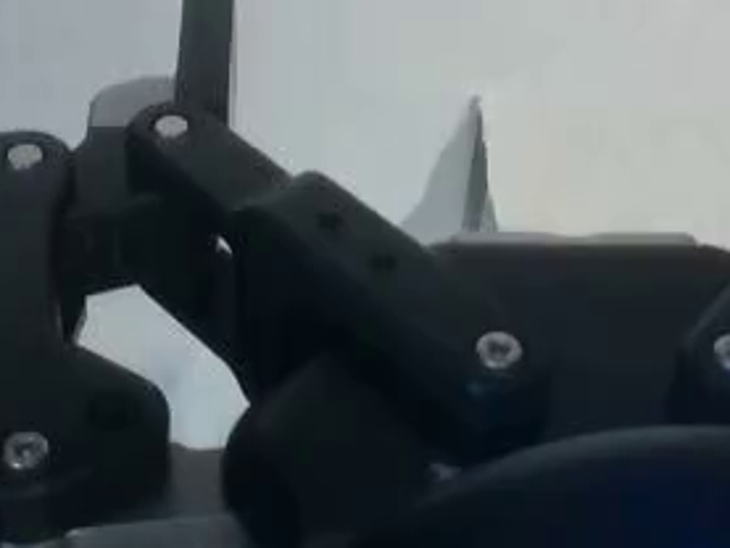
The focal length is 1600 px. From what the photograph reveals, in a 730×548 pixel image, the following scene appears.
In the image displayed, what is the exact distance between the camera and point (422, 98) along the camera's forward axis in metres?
0.691

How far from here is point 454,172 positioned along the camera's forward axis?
71.5cm

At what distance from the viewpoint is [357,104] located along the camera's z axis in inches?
27.27

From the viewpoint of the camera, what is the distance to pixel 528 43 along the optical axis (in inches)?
26.27

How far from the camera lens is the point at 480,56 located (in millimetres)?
673

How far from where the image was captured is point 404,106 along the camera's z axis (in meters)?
0.693

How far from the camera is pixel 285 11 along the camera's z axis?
658mm
